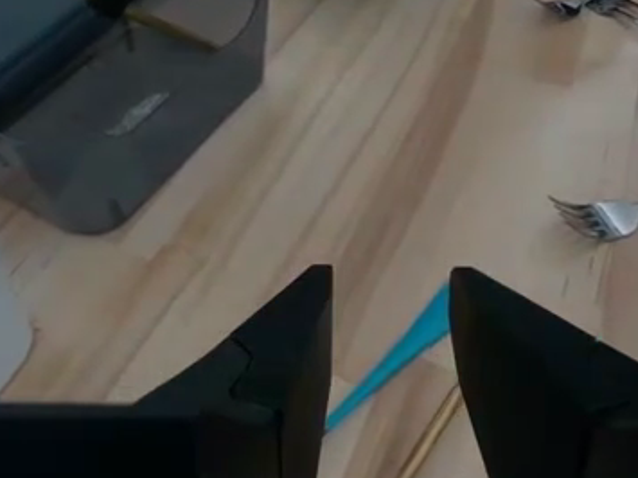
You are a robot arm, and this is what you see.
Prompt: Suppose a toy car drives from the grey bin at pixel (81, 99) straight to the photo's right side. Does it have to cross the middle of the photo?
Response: yes

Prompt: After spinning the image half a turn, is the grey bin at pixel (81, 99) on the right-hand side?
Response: yes

